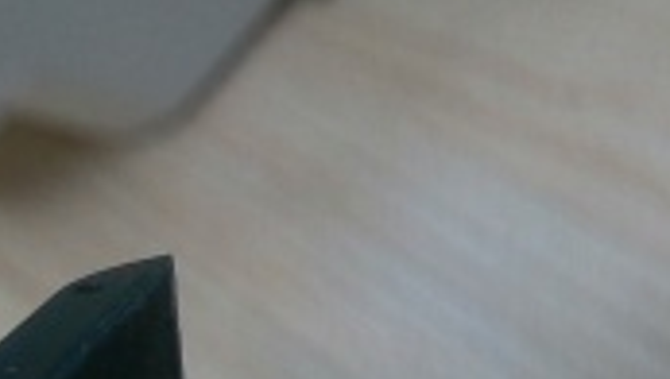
Q1. What depth would a depth sensor at the camera report for the surface at x=369, y=106?
A1. About 195 mm

Q2. Is distance camera to the surface at x=656, y=75 smaller than 400 mm?
A2. Yep

Q3. From the camera, how far is the surface at x=331, y=346?
A3. About 158 mm

